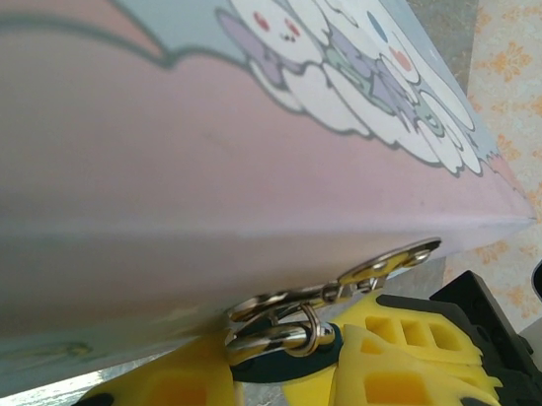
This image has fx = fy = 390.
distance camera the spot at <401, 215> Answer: The spot at <401, 215> is at a depth of 7.0 cm.
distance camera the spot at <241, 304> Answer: The spot at <241, 304> is at a depth of 7.3 cm.
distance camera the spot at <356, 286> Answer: The spot at <356, 286> is at a depth of 8.4 cm.
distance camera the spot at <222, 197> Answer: The spot at <222, 197> is at a depth of 4.5 cm.
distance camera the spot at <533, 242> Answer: The spot at <533, 242> is at a depth of 55.4 cm.
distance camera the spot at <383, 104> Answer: The spot at <383, 104> is at a depth of 8.7 cm.
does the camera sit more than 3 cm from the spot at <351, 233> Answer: Yes.
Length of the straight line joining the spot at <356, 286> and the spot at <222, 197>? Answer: As the crow flies, the spot at <356, 286> to the spot at <222, 197> is 4.9 cm.
